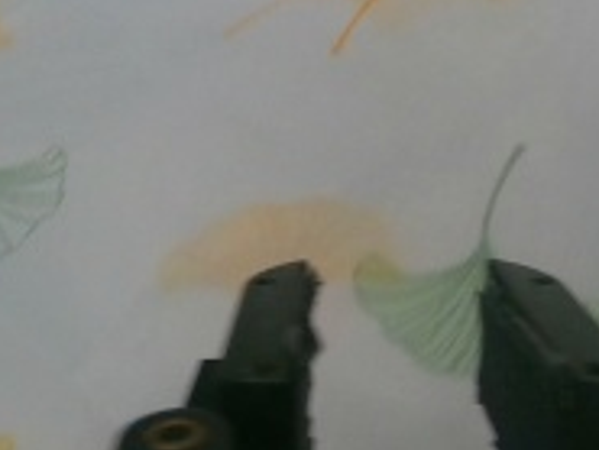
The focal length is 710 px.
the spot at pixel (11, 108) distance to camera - 0.197 m
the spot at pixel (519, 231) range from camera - 0.161 m
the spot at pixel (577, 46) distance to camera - 0.188 m
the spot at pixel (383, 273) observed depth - 0.158 m
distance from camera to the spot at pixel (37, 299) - 0.163 m
